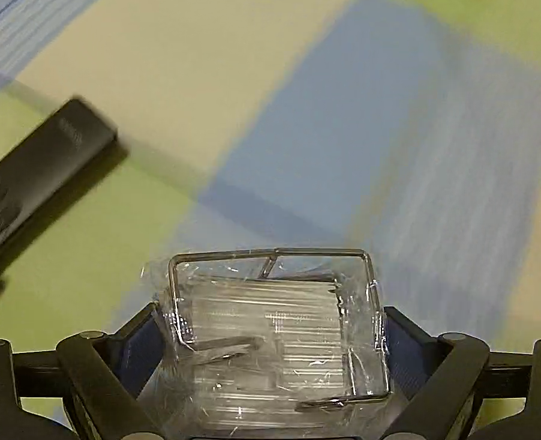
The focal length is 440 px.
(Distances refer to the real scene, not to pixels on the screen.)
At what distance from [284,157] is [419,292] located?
0.08 m

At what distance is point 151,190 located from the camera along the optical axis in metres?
0.19

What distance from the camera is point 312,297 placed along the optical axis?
130mm

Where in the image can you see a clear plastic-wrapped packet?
(274, 296)

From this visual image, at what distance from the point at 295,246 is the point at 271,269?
4.0 cm

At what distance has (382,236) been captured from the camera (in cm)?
17.8

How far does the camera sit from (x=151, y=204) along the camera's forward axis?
0.600 ft

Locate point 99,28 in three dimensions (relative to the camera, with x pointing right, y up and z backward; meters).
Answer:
(-0.100, 0.111, -0.232)

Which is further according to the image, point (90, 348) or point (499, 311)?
point (499, 311)

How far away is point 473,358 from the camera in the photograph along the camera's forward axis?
8.4 cm

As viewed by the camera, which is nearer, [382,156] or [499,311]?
[499,311]

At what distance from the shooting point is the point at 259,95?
0.686 ft

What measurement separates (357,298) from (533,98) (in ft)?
0.57

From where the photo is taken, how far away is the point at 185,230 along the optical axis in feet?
0.59

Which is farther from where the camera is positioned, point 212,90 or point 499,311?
point 212,90

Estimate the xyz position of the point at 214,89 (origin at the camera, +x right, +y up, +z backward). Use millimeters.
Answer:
(-27, 63, -210)

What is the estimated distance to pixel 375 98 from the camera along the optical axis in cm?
20.9

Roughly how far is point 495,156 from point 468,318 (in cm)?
8.2
